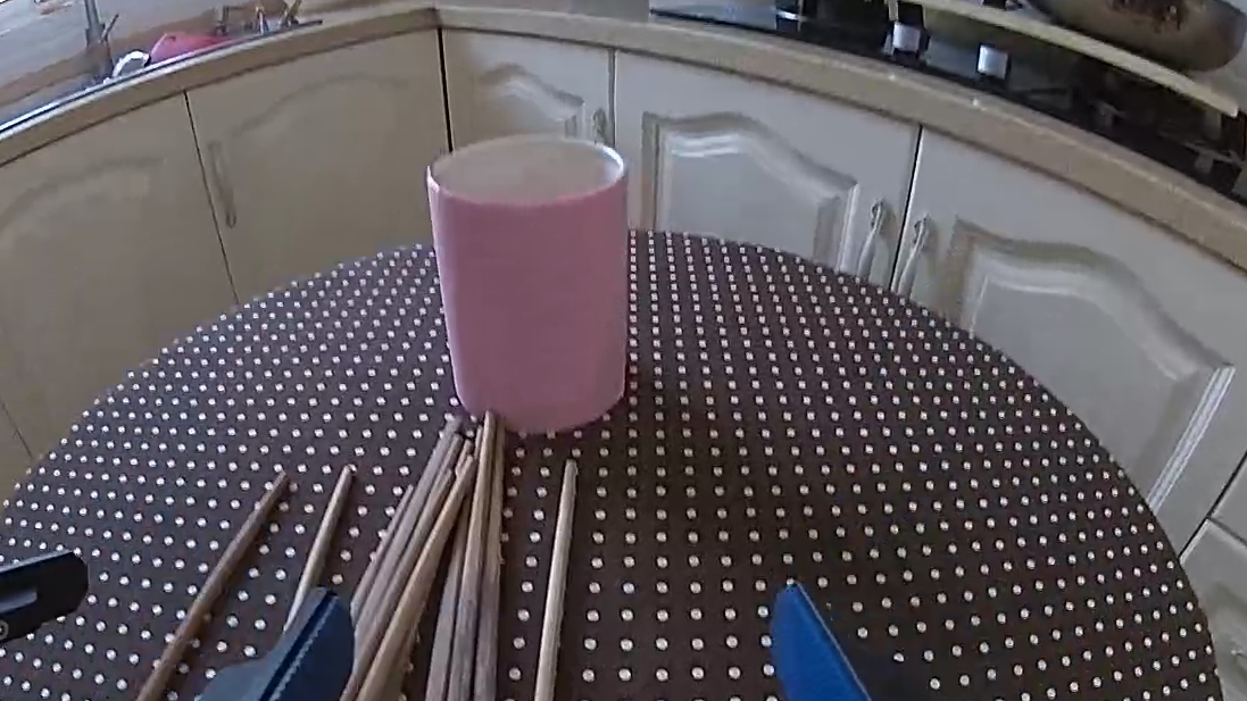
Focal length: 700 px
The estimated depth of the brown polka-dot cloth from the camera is 30.8 cm.
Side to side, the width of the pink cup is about 7.9 cm.
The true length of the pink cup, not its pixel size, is 13.8 cm.
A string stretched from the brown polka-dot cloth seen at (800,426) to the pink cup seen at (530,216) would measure 15.4 cm.
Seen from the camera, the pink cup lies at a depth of 26.0 cm.
